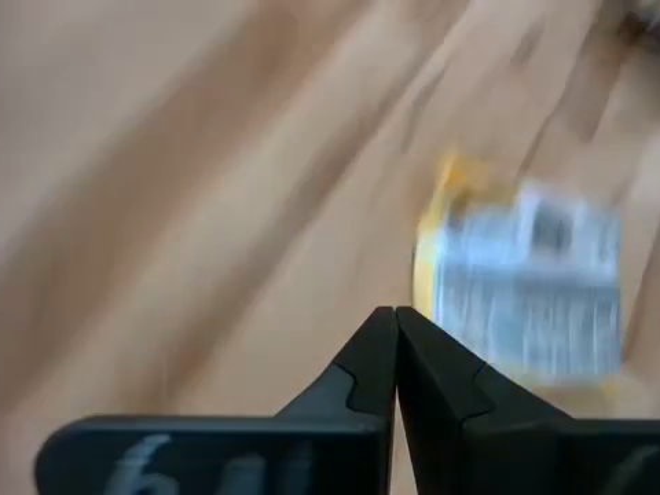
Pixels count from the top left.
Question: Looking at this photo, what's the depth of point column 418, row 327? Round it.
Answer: 9cm

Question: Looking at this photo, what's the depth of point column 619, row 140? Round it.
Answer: 33cm

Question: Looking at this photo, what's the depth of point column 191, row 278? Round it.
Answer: 19cm

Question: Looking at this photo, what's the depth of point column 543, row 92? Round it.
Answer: 30cm

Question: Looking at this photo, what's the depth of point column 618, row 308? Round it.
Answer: 25cm

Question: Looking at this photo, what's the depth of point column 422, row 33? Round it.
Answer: 27cm

